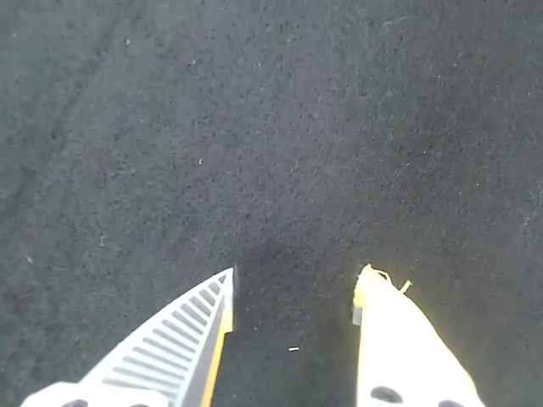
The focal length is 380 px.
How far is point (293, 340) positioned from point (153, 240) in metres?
0.065

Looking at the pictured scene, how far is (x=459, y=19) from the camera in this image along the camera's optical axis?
152mm

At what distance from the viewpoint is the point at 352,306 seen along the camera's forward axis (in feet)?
0.486

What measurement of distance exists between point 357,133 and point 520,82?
7.4 centimetres

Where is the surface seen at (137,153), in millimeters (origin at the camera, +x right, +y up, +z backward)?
(-43, 16, -133)

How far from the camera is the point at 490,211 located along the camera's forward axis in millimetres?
160

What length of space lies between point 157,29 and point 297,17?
5.0 cm

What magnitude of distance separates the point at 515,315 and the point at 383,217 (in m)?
0.076

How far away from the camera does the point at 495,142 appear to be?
0.520ft

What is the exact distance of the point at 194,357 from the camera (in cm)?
8.7

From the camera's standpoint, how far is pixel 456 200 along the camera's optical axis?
15.7cm

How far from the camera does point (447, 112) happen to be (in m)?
0.154

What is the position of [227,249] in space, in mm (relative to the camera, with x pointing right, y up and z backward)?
(-12, -18, -141)

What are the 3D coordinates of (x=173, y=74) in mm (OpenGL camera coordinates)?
(-30, 43, -134)

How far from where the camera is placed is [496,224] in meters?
0.161

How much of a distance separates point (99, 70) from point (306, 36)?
7.3cm

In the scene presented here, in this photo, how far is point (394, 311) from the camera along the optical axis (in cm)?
10.5

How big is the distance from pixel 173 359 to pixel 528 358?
0.537ft
